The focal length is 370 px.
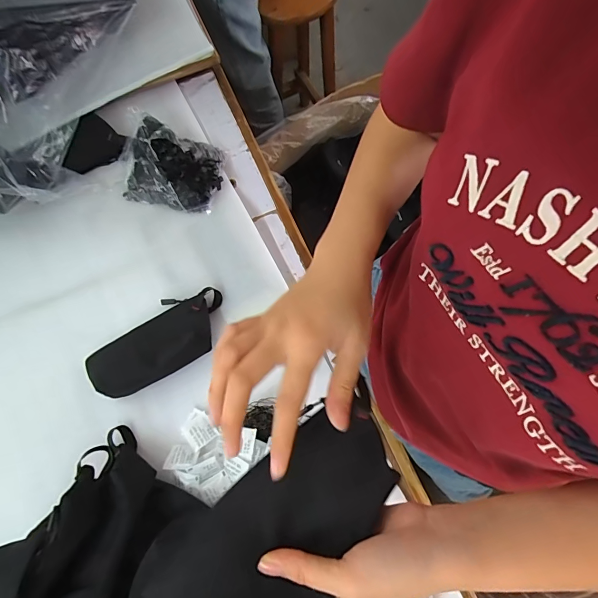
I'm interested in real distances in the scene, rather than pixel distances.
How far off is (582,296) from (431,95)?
0.186 meters

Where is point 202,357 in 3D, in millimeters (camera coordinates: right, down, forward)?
(-139, 84, 535)

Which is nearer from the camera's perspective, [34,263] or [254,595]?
[254,595]

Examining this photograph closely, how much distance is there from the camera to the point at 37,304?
0.584m

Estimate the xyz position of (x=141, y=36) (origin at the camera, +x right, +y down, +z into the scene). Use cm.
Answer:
(-28.2, -46.8, 66.3)

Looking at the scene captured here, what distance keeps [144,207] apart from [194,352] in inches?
10.51

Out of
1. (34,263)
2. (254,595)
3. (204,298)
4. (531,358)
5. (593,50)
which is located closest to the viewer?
(593,50)

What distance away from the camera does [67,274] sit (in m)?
0.604

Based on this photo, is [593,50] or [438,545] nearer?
[593,50]

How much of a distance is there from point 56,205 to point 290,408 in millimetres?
541

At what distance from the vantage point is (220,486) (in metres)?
0.479

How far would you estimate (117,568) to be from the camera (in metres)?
0.400

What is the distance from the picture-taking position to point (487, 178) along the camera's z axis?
8.11 inches

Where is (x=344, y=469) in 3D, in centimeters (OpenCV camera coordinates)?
(3.3, 12.6, 27.6)

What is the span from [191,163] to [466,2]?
1.426 ft

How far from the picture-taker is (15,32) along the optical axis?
0.506 metres

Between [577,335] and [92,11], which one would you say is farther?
[92,11]

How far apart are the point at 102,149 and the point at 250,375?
1.868 ft

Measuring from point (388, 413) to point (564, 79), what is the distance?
31.8 cm

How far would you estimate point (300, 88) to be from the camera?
56.70 inches

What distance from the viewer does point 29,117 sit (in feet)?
1.804

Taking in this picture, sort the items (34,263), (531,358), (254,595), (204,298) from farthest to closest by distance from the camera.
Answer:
(34,263)
(204,298)
(254,595)
(531,358)

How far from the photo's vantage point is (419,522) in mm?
255
